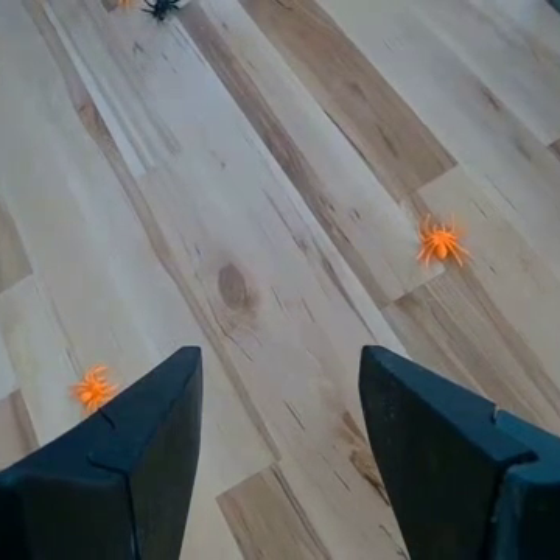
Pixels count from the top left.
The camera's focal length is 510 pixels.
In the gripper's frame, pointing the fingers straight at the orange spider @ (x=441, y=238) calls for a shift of 10.4 centimetres right and 2.4 centimetres down.
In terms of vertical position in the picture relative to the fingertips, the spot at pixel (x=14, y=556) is further down.
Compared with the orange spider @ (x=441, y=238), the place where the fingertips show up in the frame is lower.
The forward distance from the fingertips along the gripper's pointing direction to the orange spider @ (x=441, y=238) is 18.4 centimetres.
